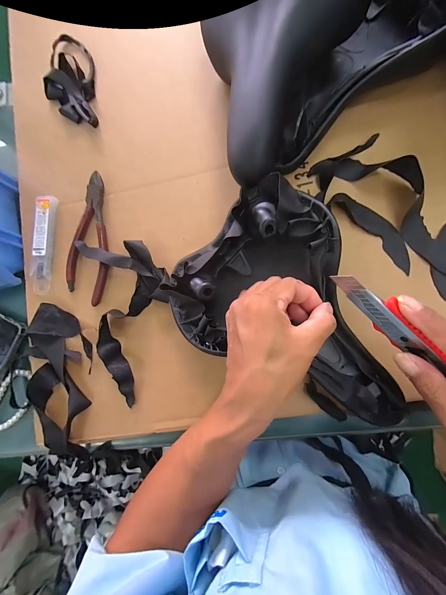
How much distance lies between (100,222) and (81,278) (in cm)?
7.5

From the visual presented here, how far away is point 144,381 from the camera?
0.29m

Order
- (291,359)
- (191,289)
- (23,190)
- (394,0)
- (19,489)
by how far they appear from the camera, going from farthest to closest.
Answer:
1. (19,489)
2. (23,190)
3. (394,0)
4. (191,289)
5. (291,359)

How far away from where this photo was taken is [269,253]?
256 mm

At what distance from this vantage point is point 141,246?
29.4cm

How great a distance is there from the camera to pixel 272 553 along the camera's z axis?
0.537 ft

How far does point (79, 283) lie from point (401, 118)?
441 mm

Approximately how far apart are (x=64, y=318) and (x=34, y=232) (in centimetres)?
12.0

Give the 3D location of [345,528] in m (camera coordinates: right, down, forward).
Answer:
(0.086, 0.164, 0.176)

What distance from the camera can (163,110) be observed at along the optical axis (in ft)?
1.11

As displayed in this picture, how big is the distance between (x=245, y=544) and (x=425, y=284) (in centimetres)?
28.8

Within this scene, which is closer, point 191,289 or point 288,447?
point 191,289

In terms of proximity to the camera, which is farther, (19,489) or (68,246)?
(19,489)

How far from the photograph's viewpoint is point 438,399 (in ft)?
0.57

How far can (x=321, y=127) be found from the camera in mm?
262

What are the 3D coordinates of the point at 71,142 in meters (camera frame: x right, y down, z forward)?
(-0.208, -0.214, 0.343)

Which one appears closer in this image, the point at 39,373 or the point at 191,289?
the point at 191,289

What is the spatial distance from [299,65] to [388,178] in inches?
5.86

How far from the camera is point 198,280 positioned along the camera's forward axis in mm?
237

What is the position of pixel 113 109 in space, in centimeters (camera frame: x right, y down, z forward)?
(-15.0, -25.7, 34.1)

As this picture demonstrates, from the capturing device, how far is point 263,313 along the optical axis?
17.4 centimetres

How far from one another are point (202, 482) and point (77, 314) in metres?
0.24

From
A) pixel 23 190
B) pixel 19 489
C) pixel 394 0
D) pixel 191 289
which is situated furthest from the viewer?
pixel 19 489
